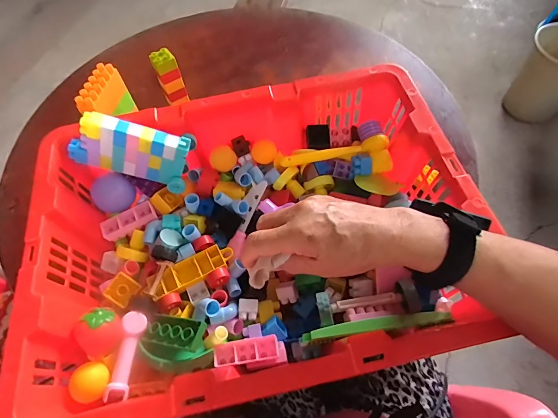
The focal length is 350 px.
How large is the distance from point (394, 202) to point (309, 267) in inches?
8.56

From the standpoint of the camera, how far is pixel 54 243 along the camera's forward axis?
38.5cm

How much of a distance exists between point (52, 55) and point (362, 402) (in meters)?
1.872

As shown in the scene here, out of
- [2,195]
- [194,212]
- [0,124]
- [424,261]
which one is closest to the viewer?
[424,261]

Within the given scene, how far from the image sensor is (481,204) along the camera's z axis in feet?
1.165

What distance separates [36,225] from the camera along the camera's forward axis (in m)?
0.373

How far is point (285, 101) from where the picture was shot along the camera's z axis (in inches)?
17.91

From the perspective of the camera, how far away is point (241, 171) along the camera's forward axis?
493 millimetres

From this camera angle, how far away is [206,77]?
70.2 centimetres

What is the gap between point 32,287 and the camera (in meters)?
0.339

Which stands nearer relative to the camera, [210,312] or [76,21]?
[210,312]

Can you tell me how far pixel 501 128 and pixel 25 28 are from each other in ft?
6.793

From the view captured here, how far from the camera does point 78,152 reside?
43.2 cm

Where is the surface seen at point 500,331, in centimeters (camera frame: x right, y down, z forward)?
(18.6, 10.3, 29.5)

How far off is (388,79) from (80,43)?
170.8 centimetres

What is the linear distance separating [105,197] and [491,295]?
0.459 m

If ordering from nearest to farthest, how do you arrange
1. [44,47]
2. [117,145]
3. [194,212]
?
[117,145]
[194,212]
[44,47]

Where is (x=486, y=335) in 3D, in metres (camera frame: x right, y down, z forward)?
(0.176, 0.107, 0.298)

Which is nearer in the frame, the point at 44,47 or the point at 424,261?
the point at 424,261

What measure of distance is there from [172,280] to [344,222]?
253 mm

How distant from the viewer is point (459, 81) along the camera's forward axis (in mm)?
1269

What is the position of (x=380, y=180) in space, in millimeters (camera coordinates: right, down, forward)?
(135, -39, 468)

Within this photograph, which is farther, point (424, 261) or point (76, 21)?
point (76, 21)
